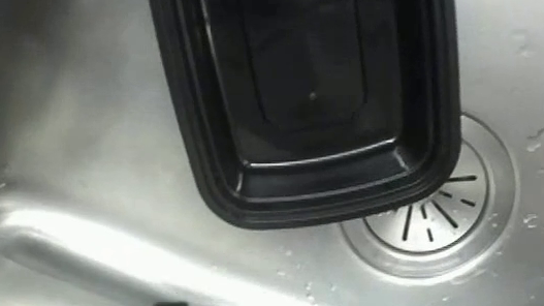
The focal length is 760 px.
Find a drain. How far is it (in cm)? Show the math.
Location: (427, 239)
Endpoints: (381, 269), (509, 155)
Span in the image = √((509 − 381)² + (269 − 155)²) = 171 px
True span ≈ 10.9 cm
Depth = focal length × true span ÷ span in the image = 760 × 10.9 ÷ 171 = 48.4 cm
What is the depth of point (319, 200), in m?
0.438
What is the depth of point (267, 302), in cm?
49.7
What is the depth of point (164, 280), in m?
0.479
